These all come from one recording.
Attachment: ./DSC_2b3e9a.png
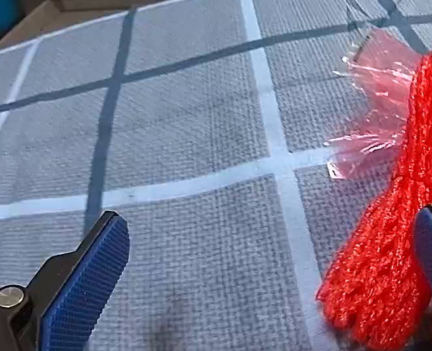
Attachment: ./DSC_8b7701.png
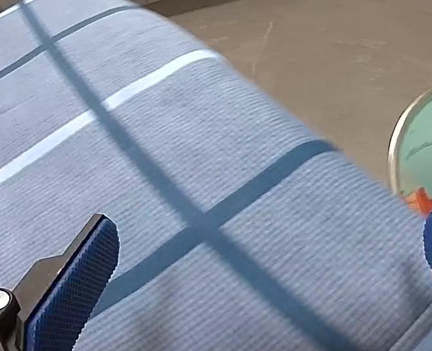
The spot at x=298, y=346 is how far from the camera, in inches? 5.6 in
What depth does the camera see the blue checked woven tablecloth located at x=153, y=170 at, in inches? 8.1 in
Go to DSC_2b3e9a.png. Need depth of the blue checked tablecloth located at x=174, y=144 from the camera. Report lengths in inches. 9.1 in
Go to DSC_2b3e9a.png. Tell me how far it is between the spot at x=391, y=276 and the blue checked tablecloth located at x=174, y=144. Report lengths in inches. 5.8 in
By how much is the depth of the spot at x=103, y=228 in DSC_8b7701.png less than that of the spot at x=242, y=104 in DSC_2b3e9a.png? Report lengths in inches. 4.9 in
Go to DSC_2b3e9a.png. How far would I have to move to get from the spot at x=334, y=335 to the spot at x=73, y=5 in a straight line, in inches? 70.6 in
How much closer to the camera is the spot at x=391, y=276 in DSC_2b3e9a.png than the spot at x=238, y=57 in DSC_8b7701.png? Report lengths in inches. 35.3 in
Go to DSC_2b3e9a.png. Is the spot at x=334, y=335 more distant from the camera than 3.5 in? Yes
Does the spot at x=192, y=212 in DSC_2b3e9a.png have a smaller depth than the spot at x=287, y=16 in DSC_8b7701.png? Yes
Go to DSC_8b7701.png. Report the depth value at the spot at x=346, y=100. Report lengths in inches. 34.5 in
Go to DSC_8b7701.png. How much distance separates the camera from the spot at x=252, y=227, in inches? 7.0 in
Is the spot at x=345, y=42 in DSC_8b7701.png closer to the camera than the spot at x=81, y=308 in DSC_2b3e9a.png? No
